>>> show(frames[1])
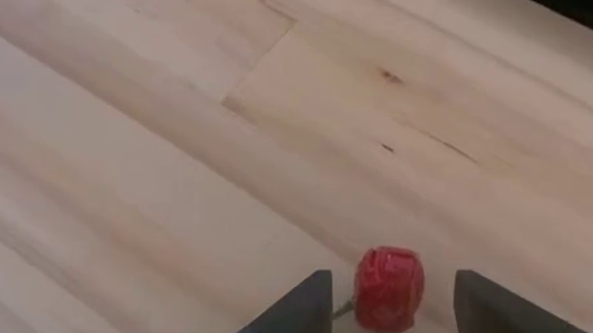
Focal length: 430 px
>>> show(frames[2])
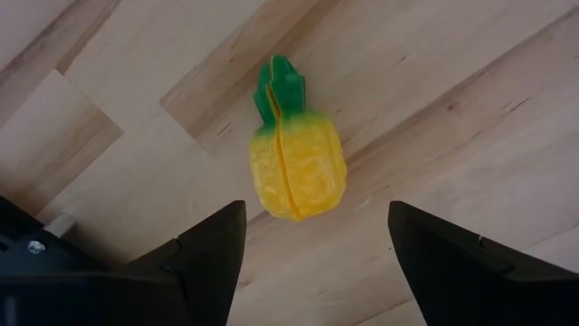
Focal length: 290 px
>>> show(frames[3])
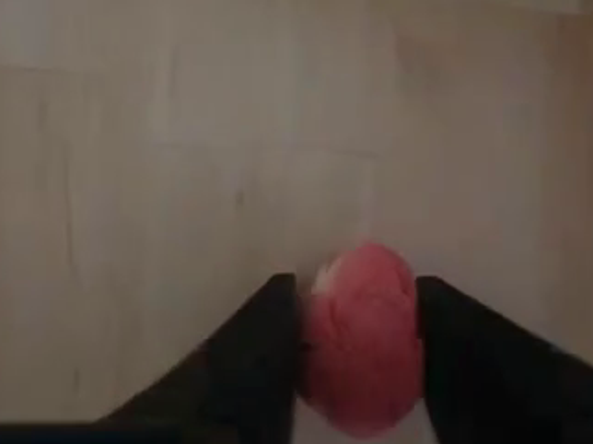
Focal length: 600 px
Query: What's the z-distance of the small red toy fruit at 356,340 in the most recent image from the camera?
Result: 9.2 centimetres from the camera.
